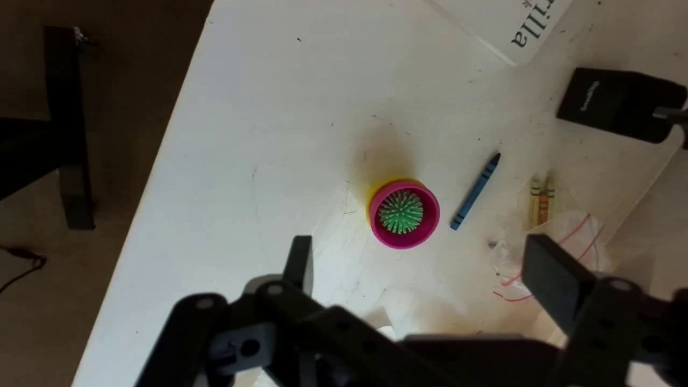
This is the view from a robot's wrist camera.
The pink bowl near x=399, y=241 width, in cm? around 5.9 centimetres
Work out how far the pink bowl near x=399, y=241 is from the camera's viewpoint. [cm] around 34.0 centimetres
